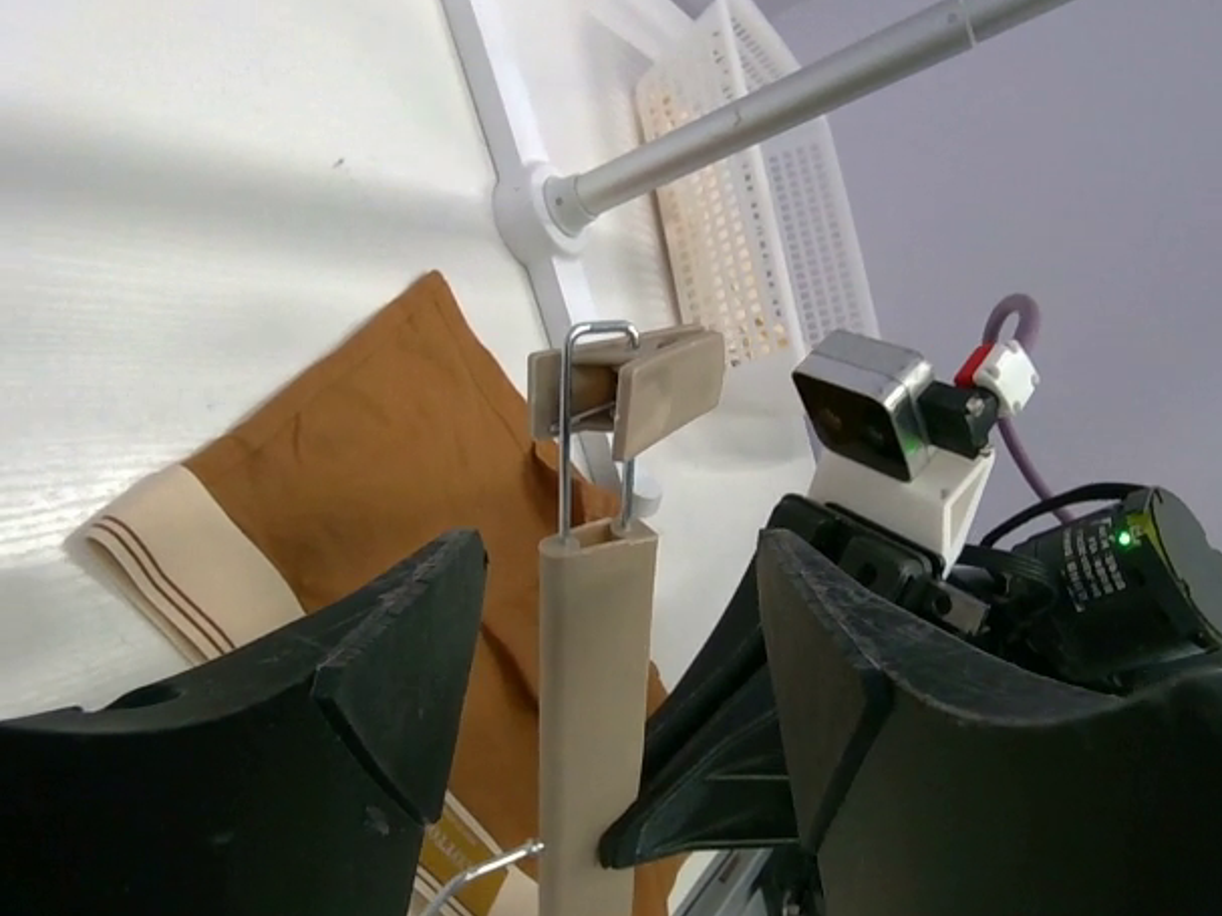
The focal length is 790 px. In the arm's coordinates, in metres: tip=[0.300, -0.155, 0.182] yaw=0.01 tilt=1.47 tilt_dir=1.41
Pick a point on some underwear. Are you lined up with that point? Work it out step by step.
Underwear: at (383, 445)
Where the gripper would land, going straight down: (144, 662)
Offset right in the picture ≈ 0.069 m
Offset up in the picture ≈ 0.105 m
Picture right, in the arm's axes = (cos(yaw), sin(yaw)) = (cos(0.01), sin(0.01)) = (1.000, 0.010)
Picture up, in the arm's axes = (-sin(yaw), cos(yaw)) = (-0.010, 1.000)
Move = offset right * picture right + offset up * picture up = 0.069 * (1.000, 0.010) + 0.105 * (-0.010, 1.000) = (0.068, 0.106) m
New position = tip + move = (0.300, -0.155) + (0.068, 0.106) = (0.368, -0.049) m
Distance to move = sqrt(0.068^2 + 0.106^2) = 0.126 m
Lined up (within 0.02 m)? 0.126 >= 0.02, so no
